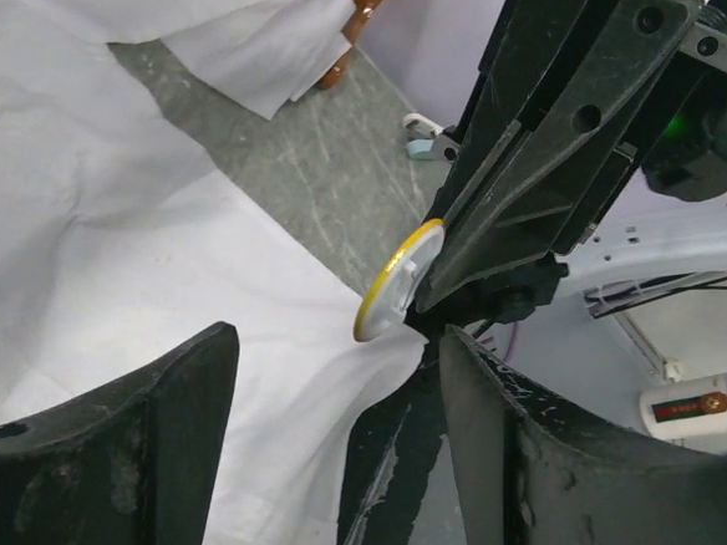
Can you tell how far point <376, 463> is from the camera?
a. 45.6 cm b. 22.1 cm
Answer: a. 45.6 cm
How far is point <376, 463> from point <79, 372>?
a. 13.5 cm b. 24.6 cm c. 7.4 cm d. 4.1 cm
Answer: b. 24.6 cm
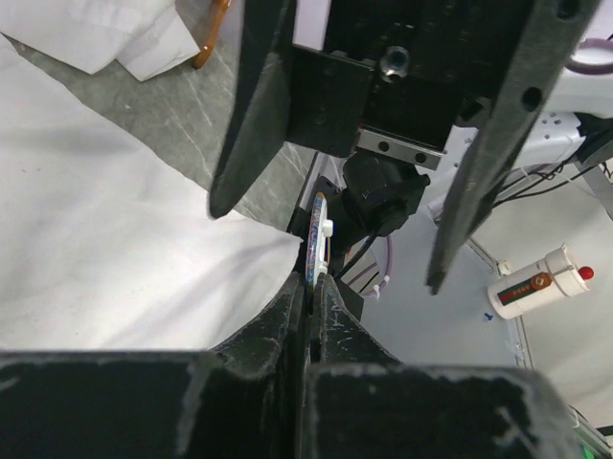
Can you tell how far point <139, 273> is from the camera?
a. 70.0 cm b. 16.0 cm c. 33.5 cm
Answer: c. 33.5 cm
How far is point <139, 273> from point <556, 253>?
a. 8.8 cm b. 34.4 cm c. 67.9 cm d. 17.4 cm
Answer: c. 67.9 cm
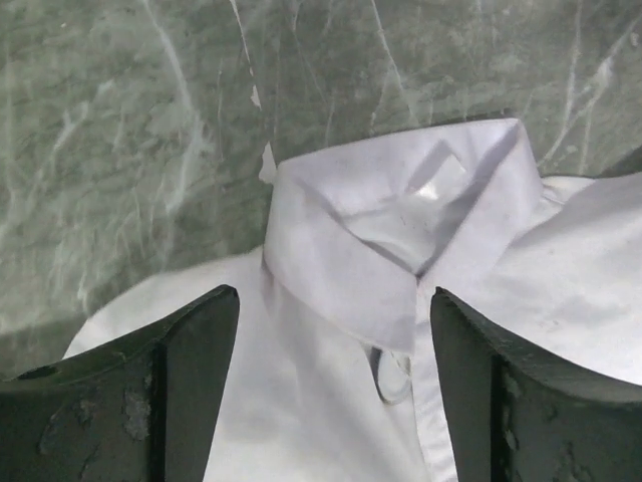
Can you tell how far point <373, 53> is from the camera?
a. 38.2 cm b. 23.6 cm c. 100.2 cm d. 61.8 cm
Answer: b. 23.6 cm
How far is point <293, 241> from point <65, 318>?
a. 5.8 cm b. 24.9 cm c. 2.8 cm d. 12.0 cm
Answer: d. 12.0 cm
